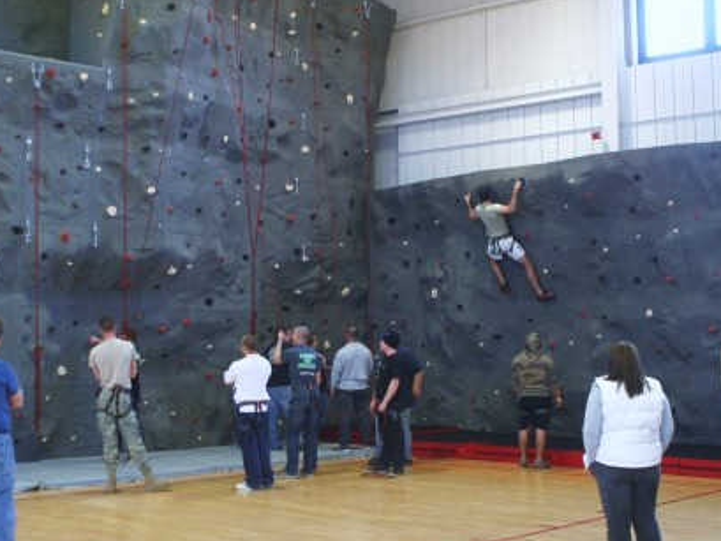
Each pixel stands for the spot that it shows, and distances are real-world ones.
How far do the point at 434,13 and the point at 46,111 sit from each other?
6.77 meters

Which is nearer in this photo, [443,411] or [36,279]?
[36,279]

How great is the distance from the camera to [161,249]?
1326cm

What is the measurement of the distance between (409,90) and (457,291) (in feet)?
12.6

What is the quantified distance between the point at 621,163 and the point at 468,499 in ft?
16.4

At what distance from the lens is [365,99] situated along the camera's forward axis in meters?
16.3

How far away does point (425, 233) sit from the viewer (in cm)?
1524

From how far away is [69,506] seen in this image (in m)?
9.59

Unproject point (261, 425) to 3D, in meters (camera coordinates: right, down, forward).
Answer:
(-0.93, 1.47, 10.52)

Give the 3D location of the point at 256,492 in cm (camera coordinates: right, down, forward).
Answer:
(-99, 212, 1062)

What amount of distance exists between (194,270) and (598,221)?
16.3 feet

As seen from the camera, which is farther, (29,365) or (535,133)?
(535,133)

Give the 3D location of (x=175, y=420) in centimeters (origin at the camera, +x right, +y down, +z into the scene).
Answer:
(-225, 182, 1351)

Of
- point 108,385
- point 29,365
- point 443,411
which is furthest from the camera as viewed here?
point 443,411

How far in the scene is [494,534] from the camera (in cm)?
824

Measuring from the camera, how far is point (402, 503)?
32.6 ft

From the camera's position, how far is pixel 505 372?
14160 millimetres

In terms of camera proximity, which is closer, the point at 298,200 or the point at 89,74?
the point at 89,74

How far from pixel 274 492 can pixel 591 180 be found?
562 centimetres

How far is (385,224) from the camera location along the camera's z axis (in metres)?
15.8

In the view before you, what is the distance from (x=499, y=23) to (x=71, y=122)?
661cm

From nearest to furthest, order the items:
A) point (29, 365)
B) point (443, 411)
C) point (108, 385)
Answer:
point (108, 385) → point (29, 365) → point (443, 411)

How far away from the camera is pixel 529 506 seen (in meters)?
9.78
